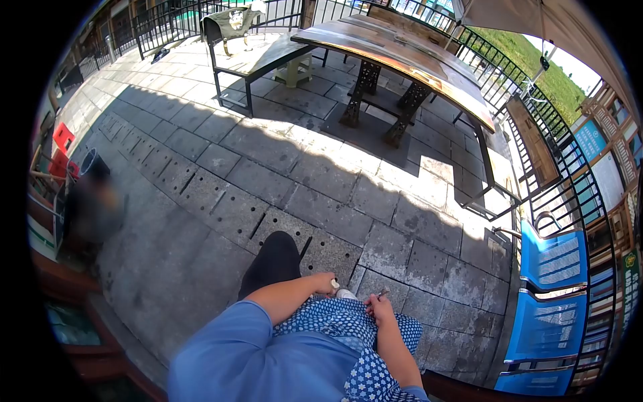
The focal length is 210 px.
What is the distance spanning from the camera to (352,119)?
5.104 feet

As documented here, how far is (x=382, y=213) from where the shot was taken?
135.5 centimetres

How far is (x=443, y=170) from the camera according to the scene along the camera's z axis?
1.784 m

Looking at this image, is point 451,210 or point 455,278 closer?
point 455,278

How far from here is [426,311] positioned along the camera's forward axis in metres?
1.164

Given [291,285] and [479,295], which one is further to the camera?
[479,295]

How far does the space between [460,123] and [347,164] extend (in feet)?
6.960

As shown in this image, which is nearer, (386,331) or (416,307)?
(386,331)

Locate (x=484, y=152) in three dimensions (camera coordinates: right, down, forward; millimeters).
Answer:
(1257, -461, 1436)

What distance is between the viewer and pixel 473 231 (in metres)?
1.586

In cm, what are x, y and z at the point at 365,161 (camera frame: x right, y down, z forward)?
(19.0, -33.6, 154.7)

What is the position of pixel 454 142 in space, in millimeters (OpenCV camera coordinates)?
(1376, -758, 2128)

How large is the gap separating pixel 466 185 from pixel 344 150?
1.292 m

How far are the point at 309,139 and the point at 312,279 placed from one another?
3.880 ft

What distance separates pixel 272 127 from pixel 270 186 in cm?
55.0

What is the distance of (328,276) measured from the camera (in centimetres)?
63.9

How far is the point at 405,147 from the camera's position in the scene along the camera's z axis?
1728 mm

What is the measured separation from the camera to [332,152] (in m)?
1.494

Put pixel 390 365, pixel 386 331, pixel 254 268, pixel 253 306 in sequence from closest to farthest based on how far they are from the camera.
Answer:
1. pixel 253 306
2. pixel 390 365
3. pixel 386 331
4. pixel 254 268

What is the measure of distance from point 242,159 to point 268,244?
0.888 metres

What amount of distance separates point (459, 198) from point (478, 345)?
1.379 meters

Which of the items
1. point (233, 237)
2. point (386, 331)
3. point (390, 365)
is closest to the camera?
point (390, 365)

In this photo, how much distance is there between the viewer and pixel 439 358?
41.30 inches
